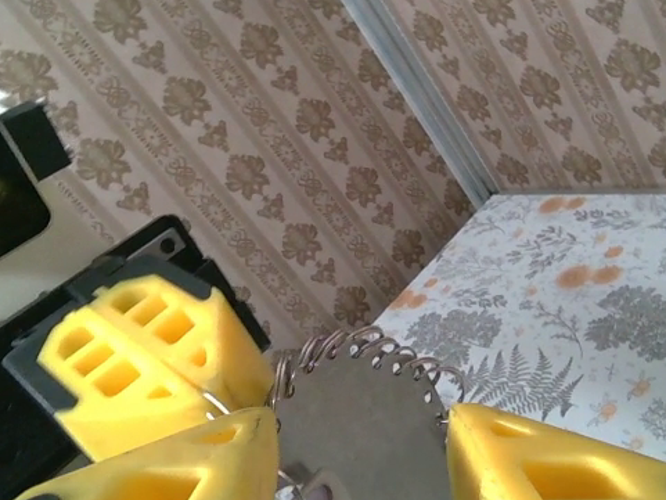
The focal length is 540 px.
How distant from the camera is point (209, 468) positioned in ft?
0.23

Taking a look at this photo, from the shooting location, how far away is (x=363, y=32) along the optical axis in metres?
0.86

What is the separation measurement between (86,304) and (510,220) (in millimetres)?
748

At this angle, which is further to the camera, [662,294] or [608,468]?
[662,294]

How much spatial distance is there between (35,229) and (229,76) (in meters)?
0.66

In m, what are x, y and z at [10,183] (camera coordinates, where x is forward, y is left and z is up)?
(0.162, 0.096, 0.020)

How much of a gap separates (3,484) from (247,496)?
0.14m

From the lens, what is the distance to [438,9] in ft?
2.50

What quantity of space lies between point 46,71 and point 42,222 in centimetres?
61.6

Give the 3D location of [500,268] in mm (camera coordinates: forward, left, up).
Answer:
(745, -233, -25)

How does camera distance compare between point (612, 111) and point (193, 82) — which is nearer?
point (612, 111)

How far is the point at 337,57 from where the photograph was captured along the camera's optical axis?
2.784 feet

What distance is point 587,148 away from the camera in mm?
743

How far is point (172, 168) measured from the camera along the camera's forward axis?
2.491ft

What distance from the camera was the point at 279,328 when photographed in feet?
2.78

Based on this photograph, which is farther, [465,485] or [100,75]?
[100,75]

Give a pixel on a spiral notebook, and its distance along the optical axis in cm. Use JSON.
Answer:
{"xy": [373, 349], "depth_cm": 15.1}

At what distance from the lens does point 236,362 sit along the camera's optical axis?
0.14 metres
